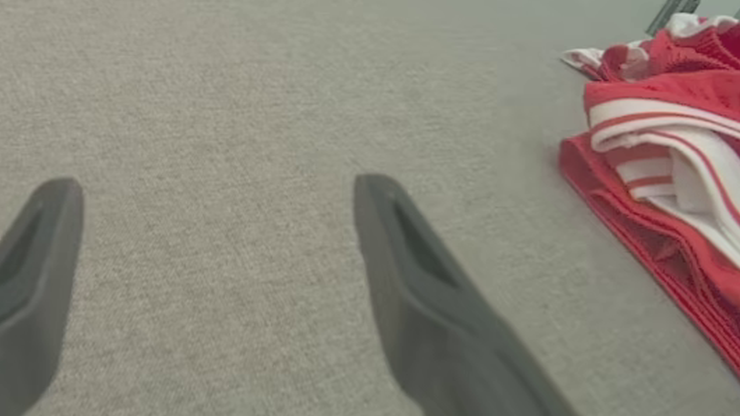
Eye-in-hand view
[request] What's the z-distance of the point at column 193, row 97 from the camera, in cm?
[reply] 24.5 cm or so.
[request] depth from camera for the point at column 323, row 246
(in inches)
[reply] 8.6 in.
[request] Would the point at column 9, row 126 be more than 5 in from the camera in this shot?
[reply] yes
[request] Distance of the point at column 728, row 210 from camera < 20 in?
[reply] yes
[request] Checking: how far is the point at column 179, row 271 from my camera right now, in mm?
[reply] About 188 mm.
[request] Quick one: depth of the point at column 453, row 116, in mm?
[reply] I'd say 315 mm.
